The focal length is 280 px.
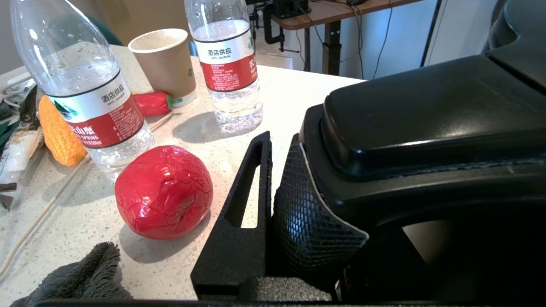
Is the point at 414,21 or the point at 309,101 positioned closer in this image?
the point at 309,101

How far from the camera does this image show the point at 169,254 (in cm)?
25.3

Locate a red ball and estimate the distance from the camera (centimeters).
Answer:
(164, 191), 21.4 centimeters

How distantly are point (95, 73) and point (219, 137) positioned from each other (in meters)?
0.16

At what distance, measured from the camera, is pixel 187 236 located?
26.1 cm

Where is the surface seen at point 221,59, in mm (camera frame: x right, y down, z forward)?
(-56, -104, 294)

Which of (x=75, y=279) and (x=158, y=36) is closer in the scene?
(x=75, y=279)

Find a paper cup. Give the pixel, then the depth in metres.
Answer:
(164,64), 0.374 metres

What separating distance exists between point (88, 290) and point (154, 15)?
8.200 feet

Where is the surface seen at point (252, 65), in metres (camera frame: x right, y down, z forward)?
(-0.025, -0.105, 0.318)

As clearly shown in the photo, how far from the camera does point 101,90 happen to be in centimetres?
23.5

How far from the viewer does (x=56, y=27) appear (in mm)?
210

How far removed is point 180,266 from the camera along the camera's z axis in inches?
9.56

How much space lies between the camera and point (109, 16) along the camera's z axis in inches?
75.83

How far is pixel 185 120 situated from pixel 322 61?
1.08m

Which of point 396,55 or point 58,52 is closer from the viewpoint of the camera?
point 58,52

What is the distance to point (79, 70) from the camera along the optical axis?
0.726ft

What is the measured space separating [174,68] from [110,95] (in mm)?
158

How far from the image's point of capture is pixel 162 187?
0.21m
